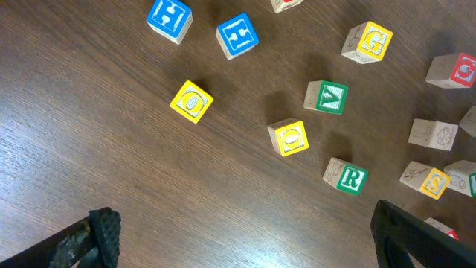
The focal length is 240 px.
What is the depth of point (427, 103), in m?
0.30
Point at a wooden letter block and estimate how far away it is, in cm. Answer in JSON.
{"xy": [286, 130], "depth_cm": 24.5}
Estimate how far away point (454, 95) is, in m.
0.30
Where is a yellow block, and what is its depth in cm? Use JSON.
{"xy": [192, 100], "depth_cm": 22.8}
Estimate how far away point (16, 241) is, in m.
0.26
